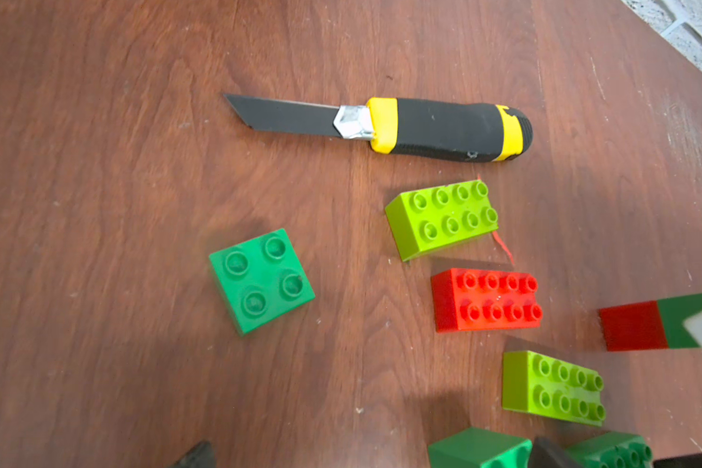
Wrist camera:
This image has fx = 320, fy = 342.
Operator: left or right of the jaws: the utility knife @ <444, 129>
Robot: right
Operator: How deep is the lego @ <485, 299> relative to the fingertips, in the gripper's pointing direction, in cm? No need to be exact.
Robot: about 9 cm
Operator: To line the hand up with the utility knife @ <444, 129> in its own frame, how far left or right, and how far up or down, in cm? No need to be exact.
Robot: right: 4 cm, then up: 7 cm
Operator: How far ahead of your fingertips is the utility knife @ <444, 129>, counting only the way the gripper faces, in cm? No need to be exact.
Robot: about 15 cm
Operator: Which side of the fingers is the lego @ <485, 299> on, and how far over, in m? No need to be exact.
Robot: right: 0.06 m
